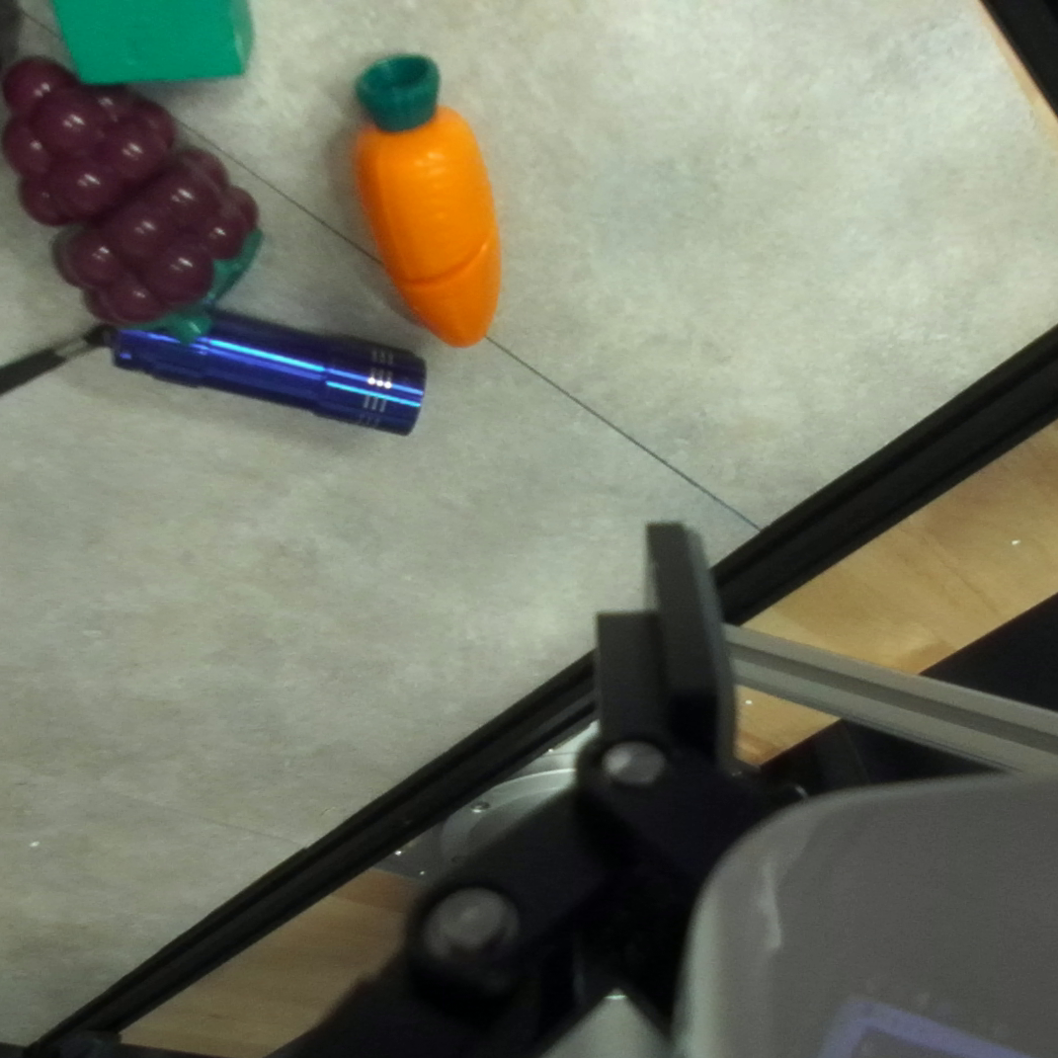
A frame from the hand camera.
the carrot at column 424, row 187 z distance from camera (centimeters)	26.6
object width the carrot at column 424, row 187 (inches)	1.3
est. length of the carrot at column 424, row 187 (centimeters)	7.9
